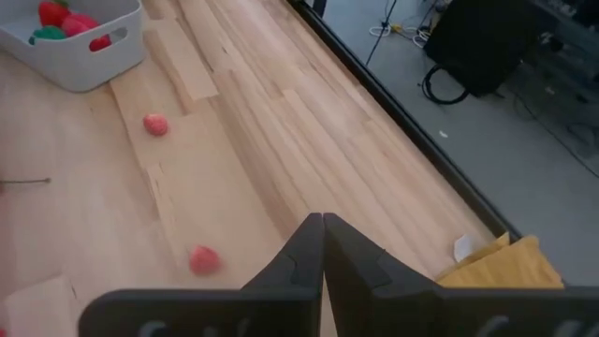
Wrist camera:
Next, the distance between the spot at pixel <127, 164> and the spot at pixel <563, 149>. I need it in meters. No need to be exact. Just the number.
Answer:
2.7
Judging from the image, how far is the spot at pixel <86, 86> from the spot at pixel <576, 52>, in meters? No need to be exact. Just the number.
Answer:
3.0
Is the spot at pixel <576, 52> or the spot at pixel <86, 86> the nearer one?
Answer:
spot at pixel <86, 86>
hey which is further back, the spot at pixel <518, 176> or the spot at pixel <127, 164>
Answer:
spot at pixel <518, 176>
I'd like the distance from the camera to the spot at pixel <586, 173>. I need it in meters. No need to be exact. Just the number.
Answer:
2.0
